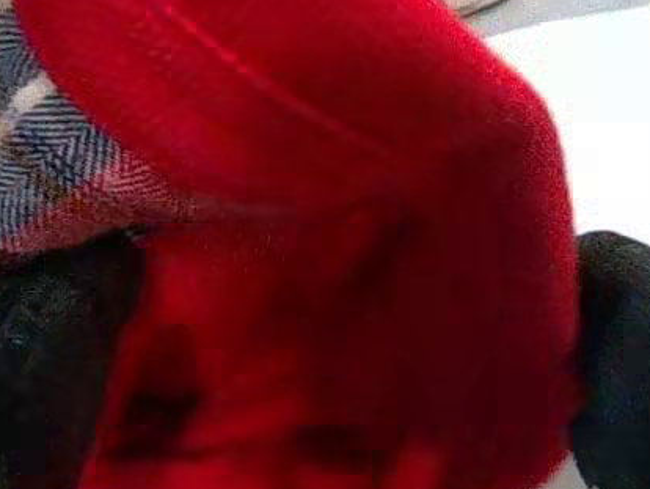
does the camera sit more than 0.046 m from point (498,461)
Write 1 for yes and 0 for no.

1

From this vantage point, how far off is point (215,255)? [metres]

0.096 m

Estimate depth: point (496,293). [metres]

0.080 m

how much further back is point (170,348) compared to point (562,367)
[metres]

0.028 m

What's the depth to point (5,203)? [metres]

0.076 m

